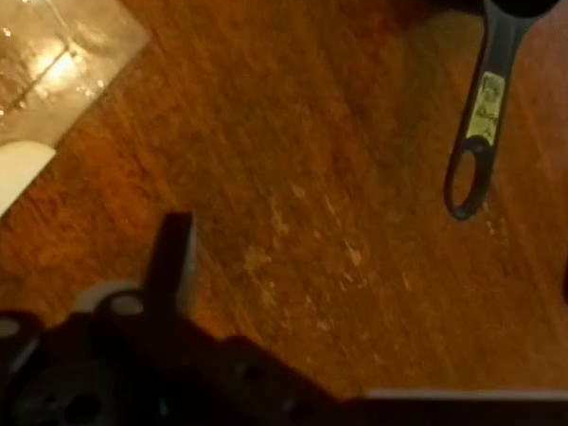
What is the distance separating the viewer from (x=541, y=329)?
37.8 cm

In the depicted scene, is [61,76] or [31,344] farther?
[61,76]

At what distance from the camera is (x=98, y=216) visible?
0.223 meters

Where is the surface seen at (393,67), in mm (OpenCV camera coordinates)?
(45, -61, 290)

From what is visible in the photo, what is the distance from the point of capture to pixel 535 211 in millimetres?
362

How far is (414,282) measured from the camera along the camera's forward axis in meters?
0.315

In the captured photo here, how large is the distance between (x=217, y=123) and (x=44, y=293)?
82 millimetres

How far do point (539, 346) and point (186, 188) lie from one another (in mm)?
229

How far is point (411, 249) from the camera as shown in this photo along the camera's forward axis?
31.1 centimetres

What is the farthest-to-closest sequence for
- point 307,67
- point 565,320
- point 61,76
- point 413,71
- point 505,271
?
point 565,320
point 505,271
point 413,71
point 307,67
point 61,76

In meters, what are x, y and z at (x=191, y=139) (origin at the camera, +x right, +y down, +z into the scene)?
(-0.032, -0.026, 0.239)

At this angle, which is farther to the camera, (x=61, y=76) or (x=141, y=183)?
(x=141, y=183)

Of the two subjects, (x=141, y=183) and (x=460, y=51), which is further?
(x=460, y=51)

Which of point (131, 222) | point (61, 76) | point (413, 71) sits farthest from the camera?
point (413, 71)

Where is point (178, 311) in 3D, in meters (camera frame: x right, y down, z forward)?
(-0.018, 0.017, 0.120)

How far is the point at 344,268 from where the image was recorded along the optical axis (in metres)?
0.289

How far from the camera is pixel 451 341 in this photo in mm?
335

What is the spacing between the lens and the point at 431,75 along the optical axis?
0.304m

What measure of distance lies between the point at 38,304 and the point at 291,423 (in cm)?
15.1

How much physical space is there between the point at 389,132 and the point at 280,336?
0.096 meters

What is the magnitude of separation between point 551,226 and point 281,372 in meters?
0.310

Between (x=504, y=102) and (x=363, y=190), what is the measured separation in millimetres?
65

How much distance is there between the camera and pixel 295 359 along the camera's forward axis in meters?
0.280
